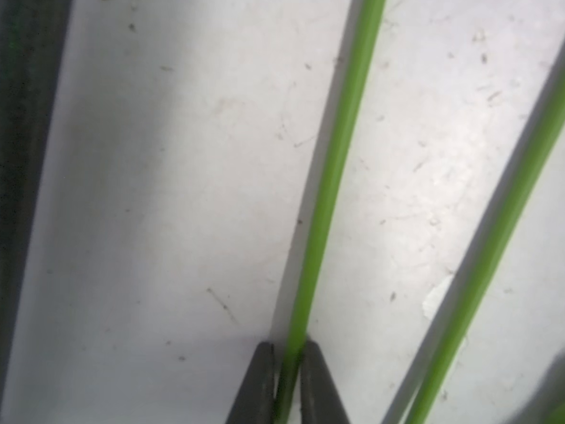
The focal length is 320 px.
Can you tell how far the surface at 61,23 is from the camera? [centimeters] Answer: 7.0 centimeters
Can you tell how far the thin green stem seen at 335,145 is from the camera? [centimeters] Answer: 7.7 centimeters
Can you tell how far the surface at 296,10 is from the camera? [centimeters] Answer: 6.9 centimeters
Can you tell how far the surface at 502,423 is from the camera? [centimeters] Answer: 10.3 centimeters
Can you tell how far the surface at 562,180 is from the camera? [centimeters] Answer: 7.7 centimeters
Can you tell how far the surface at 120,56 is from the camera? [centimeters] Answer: 7.6 centimeters
